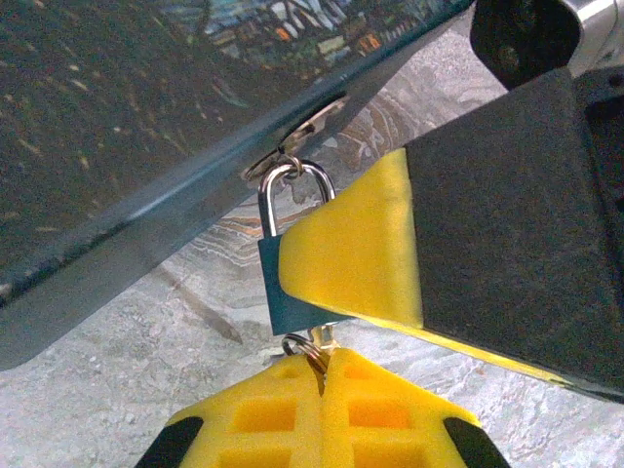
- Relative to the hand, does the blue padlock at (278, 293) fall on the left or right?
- Left, that's it.
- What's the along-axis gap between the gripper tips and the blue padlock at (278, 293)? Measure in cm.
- 1.2 cm in the pointing direction.
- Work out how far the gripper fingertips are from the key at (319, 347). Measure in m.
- Estimated at 0.008 m.
